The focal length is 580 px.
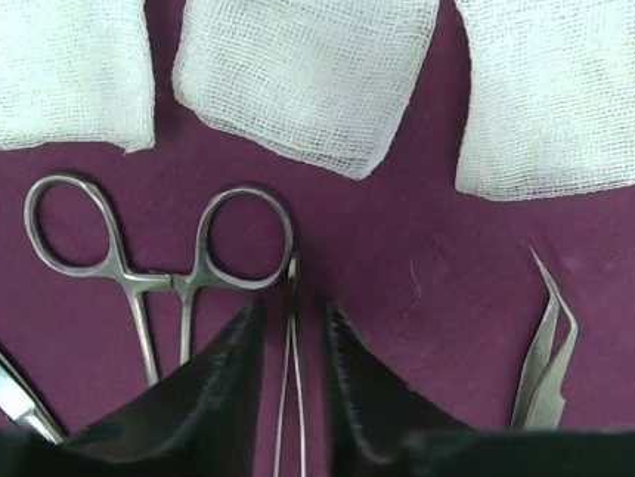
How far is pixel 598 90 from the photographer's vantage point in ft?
0.385

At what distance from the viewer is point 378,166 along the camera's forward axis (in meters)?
0.132

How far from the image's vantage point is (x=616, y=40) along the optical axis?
11.3cm

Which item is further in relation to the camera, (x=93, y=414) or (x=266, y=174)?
(x=93, y=414)

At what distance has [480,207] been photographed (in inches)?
5.30

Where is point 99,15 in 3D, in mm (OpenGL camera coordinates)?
(-45, 46, -117)

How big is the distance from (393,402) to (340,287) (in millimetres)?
62

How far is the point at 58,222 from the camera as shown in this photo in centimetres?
14.5

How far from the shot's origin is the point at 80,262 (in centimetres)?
15.0

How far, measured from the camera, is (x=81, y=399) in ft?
0.555

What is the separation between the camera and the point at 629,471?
0.108ft

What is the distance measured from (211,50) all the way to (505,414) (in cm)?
12.2

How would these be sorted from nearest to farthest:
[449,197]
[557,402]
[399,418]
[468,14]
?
[399,418] → [468,14] → [449,197] → [557,402]

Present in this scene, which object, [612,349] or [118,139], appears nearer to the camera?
[118,139]

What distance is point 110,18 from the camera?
0.382ft

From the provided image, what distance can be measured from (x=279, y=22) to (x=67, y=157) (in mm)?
61

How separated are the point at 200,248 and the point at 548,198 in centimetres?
8.4

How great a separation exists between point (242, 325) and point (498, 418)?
81 mm

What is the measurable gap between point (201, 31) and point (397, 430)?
0.089m

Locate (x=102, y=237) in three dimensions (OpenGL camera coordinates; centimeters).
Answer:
(-5.4, 0.0, -14.6)

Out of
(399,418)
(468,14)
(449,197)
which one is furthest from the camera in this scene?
(449,197)

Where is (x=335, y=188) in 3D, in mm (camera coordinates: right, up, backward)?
(4, 12, -136)
